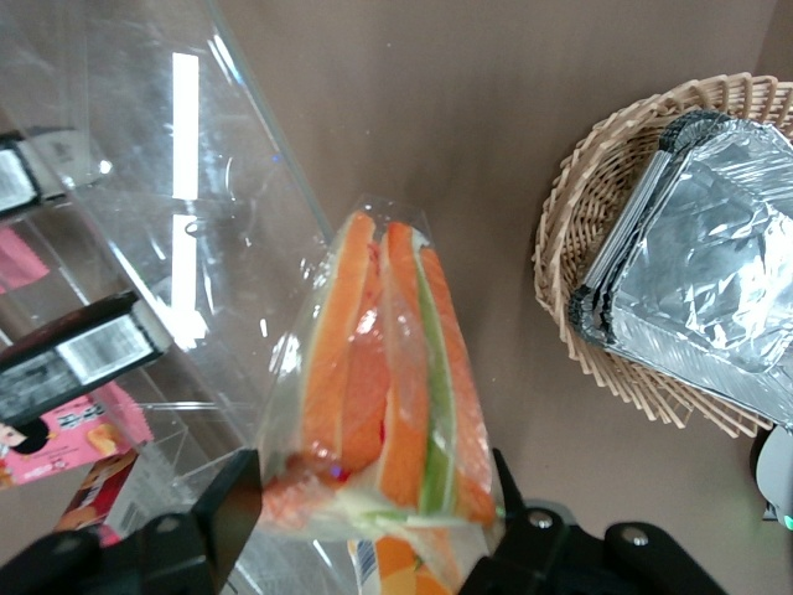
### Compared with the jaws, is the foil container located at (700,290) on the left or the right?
right

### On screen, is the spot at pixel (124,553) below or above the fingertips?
below

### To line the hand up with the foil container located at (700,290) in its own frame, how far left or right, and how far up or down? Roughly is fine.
right by 23 cm, up by 3 cm

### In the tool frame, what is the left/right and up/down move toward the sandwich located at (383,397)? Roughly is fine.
right by 1 cm, up by 3 cm

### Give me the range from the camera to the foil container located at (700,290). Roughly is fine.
about 35 cm

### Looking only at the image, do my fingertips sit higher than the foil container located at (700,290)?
no

